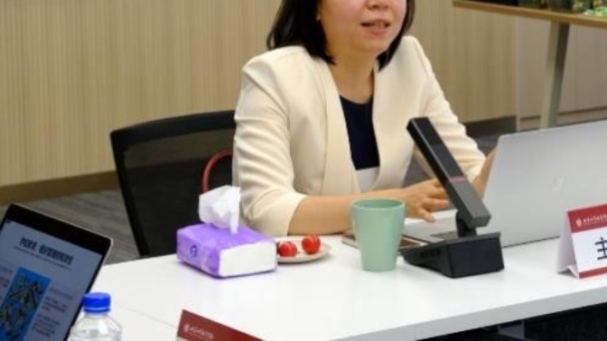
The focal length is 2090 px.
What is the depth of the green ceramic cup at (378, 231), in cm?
335.7
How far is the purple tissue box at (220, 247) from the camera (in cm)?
334.4
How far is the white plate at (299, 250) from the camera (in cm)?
344.0
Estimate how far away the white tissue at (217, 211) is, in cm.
337.7
